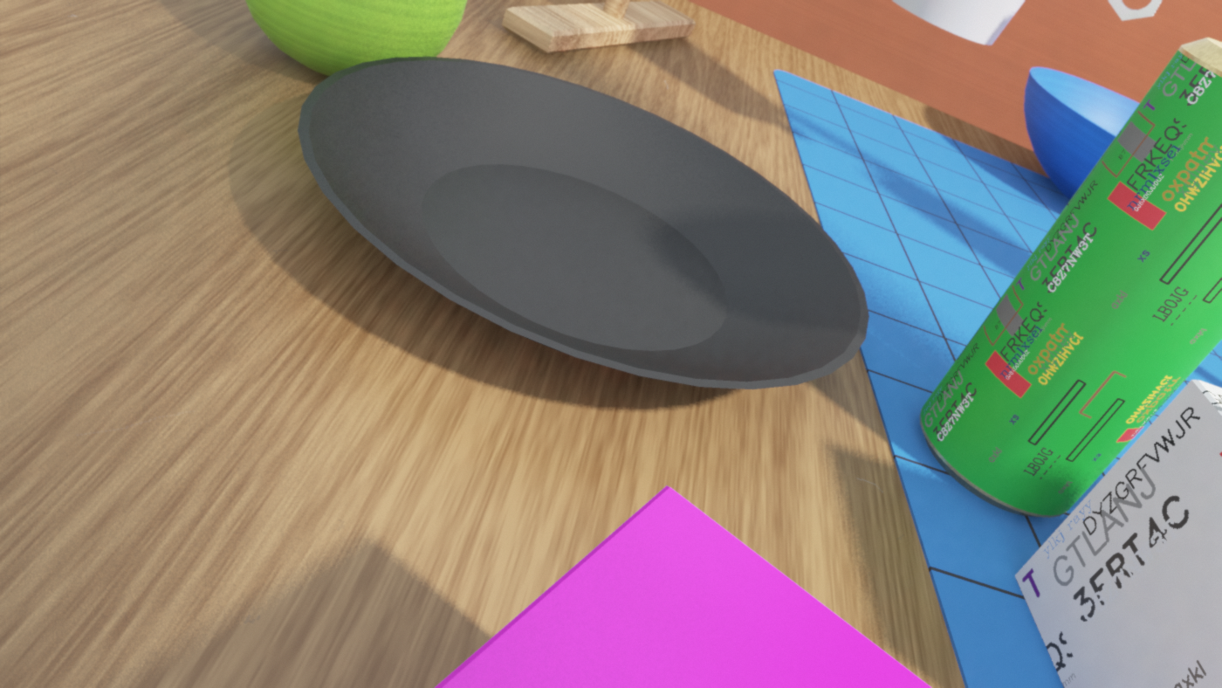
Operator: Check which of the spot at (1101,230) and the spot at (787,253) is farther from the camera.
Robot: The spot at (787,253)
Operator: Along the viewing direction, how far away is the spot at (991,10)?
Robot: 41.9 centimetres
Operator: Which is nearest the camera out of the plate at (583,223) and the spot at (1138,309)?
Robot: The spot at (1138,309)
Operator: Please identify which of the spot at (748,608) and the spot at (1170,207) is nearest the camera.
Robot: The spot at (748,608)
Operator: What depth does the camera see the spot at (1058,470) at?
Robot: 26.8 centimetres
Operator: how far the spot at (787,253) from the plate at (583,223)
Robot: 7.5 centimetres
